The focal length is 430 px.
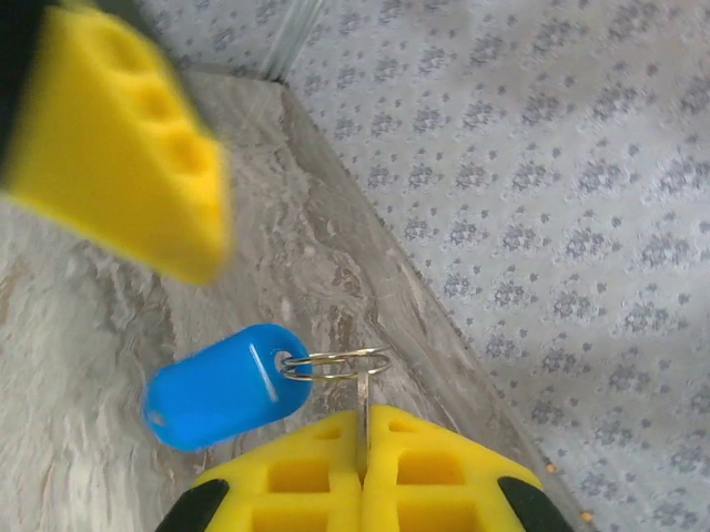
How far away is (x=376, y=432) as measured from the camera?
0.256ft

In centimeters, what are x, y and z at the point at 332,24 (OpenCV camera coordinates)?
(-4.3, -43.1, 76.7)

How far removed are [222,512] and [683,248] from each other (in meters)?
0.597

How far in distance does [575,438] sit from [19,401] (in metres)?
0.660

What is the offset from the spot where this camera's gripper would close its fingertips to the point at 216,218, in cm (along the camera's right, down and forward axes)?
(-3.6, -4.7, 1.4)

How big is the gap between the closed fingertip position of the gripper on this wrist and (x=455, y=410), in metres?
0.535

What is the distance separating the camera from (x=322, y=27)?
78.3cm

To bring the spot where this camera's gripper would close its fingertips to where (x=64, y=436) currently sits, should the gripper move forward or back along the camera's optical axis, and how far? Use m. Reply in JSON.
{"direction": "forward", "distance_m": 0.239}

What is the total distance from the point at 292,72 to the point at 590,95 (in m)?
0.554

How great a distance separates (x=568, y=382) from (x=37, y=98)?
66.8cm

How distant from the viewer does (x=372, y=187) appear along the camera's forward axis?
771mm

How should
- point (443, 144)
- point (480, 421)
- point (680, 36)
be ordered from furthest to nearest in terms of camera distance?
1. point (443, 144)
2. point (480, 421)
3. point (680, 36)

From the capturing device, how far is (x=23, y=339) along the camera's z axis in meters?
0.354

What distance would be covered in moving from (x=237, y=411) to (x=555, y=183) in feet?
1.903

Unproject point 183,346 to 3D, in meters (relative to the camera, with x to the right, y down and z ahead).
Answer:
(-0.171, 0.079, 0.427)

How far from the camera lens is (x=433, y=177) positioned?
2.268ft

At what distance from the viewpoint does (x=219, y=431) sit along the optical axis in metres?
0.099

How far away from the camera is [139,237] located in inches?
4.23

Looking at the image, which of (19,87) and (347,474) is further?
(19,87)

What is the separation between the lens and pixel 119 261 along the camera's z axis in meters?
0.440

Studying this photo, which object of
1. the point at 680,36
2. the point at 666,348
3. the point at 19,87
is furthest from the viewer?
the point at 666,348

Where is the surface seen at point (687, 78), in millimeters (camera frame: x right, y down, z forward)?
(362, -206, 469)

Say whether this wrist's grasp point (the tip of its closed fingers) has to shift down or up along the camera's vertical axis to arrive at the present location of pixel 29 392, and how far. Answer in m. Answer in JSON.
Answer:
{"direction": "down", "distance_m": 0.064}

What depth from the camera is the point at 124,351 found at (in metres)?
0.392

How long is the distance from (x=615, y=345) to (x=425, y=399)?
0.851 feet
